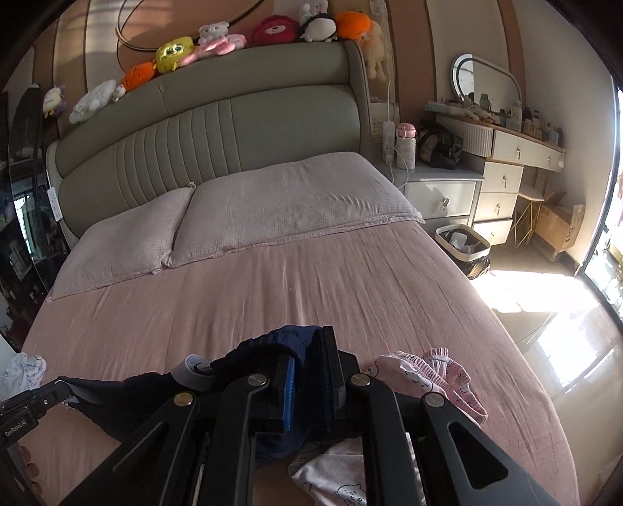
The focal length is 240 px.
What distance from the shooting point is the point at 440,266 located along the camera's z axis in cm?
46.0

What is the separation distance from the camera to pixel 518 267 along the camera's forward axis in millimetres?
1037

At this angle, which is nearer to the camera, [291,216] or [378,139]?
[291,216]

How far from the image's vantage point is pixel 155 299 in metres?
0.49

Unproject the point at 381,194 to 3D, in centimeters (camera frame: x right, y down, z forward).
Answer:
(19.4, -21.0, 62.5)

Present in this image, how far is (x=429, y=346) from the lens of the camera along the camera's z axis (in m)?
0.33

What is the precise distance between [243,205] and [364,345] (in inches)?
20.45

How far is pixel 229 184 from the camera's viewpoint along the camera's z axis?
2.493ft

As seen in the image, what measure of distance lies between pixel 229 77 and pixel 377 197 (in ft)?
2.43

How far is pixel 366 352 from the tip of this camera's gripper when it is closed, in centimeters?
25.0

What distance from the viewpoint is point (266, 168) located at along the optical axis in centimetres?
82.7

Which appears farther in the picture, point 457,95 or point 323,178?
point 457,95

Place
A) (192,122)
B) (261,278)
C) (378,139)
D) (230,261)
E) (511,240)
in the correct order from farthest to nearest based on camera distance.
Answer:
(511,240)
(378,139)
(192,122)
(230,261)
(261,278)

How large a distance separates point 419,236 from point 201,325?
1.760 feet

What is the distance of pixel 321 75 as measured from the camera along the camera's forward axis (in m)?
0.72

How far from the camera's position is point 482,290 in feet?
3.18

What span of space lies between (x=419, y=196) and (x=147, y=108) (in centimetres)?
117.8

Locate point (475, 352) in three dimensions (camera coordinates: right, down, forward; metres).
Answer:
(0.262, 0.133, 0.302)

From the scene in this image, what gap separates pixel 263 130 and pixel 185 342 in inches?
29.74

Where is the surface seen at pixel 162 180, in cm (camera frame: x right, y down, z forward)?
(-59.7, -35.9, 77.2)

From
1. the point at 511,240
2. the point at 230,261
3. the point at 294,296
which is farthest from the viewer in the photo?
the point at 511,240

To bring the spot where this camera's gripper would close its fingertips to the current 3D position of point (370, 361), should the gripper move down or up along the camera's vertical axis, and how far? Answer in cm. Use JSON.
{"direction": "down", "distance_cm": 10.0}

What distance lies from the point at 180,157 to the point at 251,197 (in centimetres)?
38.5

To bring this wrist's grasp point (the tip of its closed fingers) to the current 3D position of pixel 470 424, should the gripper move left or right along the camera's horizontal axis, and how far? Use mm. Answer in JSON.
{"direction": "right", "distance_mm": 45}

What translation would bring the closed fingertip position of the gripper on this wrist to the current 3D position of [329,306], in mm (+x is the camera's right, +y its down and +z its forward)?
(30, 29, 296)

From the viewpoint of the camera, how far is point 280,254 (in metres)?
0.57

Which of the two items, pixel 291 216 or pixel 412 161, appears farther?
pixel 412 161
